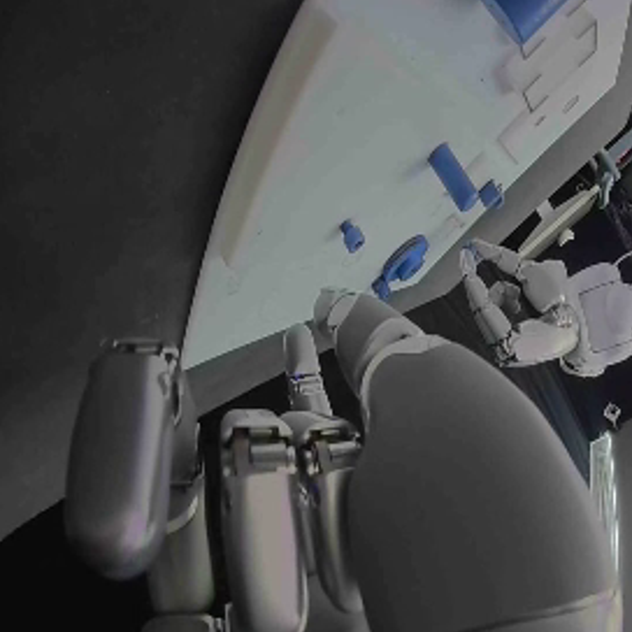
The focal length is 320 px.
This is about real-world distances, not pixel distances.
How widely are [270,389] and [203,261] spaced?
28.9 cm

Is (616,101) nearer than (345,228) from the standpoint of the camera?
No

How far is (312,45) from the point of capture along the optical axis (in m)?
0.093

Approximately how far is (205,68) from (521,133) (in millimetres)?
265

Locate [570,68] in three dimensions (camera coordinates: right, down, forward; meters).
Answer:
(0.163, -0.149, 0.147)

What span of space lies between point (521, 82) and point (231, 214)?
7.10 inches

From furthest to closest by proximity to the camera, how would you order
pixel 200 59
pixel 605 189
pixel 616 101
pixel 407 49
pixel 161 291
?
pixel 605 189 > pixel 616 101 > pixel 161 291 > pixel 407 49 > pixel 200 59

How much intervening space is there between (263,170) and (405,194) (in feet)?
0.413

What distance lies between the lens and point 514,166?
0.302 metres

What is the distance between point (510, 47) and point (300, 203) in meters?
0.149

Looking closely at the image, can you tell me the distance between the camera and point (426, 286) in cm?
56.6

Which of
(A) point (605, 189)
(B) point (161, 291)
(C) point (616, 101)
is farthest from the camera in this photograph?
(A) point (605, 189)

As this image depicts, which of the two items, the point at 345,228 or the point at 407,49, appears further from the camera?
the point at 345,228

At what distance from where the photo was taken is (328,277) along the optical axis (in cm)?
26.5

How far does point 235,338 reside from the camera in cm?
24.6

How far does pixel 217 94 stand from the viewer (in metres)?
0.106

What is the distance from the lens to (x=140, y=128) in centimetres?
9.7

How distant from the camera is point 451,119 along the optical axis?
17.1 centimetres

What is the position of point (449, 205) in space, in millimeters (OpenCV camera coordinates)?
(131, -94, 293)

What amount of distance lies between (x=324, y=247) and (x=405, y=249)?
144 mm

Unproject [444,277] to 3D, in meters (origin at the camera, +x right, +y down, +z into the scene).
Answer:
(0.260, -0.068, 0.601)

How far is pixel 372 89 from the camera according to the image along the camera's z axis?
11.8 centimetres

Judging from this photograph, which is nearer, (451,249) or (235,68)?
(235,68)
